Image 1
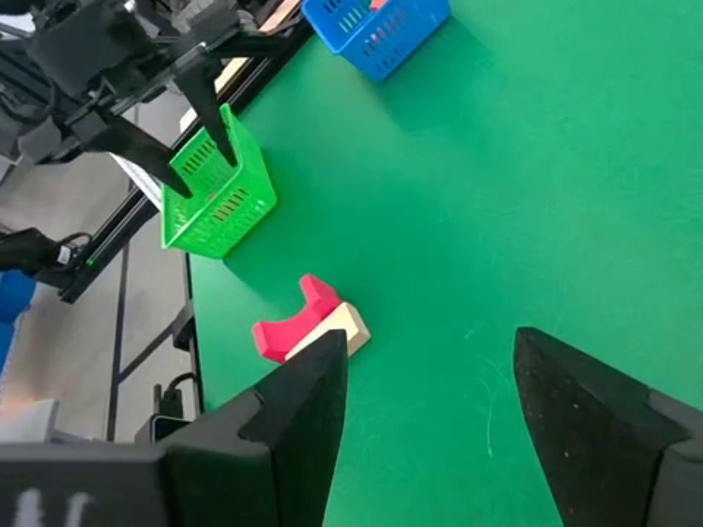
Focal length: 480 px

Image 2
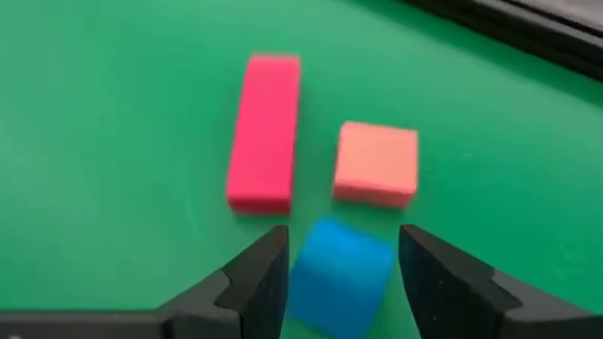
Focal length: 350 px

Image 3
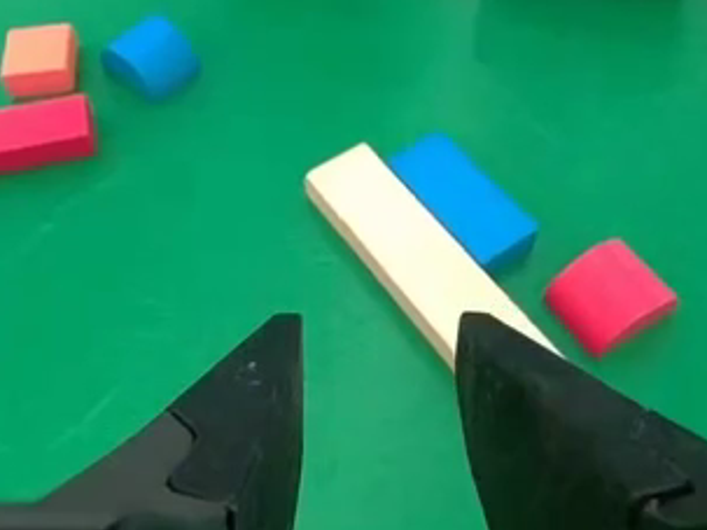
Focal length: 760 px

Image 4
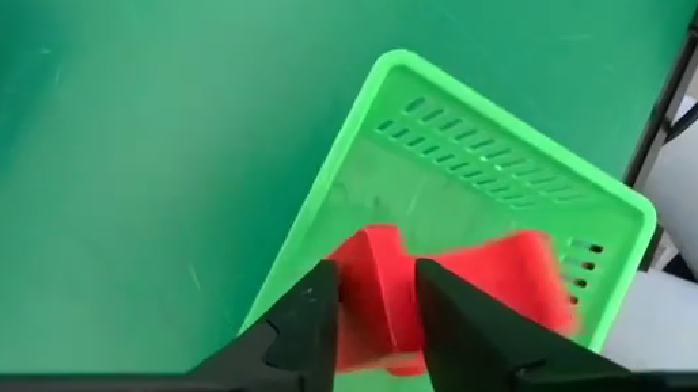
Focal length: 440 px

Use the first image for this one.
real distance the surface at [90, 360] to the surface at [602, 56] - 261.8 cm
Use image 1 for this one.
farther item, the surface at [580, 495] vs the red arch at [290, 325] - the red arch at [290, 325]
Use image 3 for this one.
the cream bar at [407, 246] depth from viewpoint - 28.0 cm
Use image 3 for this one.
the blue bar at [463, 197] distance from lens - 29.3 cm
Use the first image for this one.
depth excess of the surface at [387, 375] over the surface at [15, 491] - 26.1 cm
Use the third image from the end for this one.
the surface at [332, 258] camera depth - 11.5 cm
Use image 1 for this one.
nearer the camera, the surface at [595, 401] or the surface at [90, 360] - the surface at [595, 401]
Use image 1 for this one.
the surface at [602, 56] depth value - 29.2 cm
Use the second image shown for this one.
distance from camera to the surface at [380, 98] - 18.4 cm
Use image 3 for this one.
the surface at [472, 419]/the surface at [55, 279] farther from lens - the surface at [55, 279]
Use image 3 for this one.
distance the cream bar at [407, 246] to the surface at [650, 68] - 15.8 cm
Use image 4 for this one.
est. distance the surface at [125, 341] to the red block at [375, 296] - 11.6 cm
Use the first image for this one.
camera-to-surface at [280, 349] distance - 33.0 cm
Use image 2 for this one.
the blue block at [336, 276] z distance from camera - 11.4 cm
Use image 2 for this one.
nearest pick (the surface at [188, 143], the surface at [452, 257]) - the surface at [452, 257]
